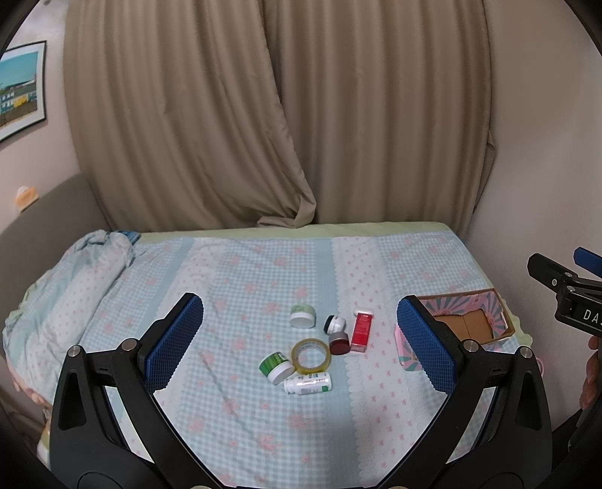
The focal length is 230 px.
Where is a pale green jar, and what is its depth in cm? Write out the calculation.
Position in the image: (302, 315)
Edges: (289, 316), (316, 316)
Size in the image = 316 - 289 = 27 px
Physical size ~ 7.1 cm
Depth = focal length * physical size / size in the image = 230 * 7.1 / 27 = 60.5 cm
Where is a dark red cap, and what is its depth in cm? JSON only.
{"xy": [339, 343], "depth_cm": 51.9}
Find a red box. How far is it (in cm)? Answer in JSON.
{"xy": [361, 331], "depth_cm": 54.1}
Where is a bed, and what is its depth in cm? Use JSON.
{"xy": [263, 271], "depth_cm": 78.5}
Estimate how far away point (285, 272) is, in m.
0.775
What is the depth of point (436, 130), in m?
0.798
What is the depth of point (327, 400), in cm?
41.3
